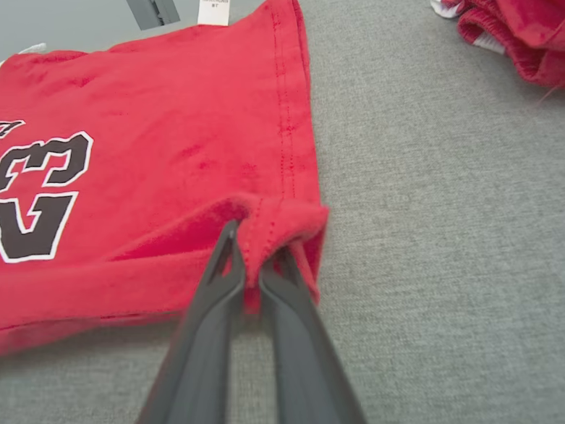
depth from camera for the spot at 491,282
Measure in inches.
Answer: It's roughly 6 in from the lens.
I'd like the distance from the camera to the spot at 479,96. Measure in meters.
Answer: Depth: 0.20 m.
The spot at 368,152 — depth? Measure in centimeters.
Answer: 19 cm or so.
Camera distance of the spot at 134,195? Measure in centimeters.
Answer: Estimated at 19 cm.
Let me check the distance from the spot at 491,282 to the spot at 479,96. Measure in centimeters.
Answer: Best guess: 11 cm.
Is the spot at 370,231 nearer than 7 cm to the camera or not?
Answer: Nope.
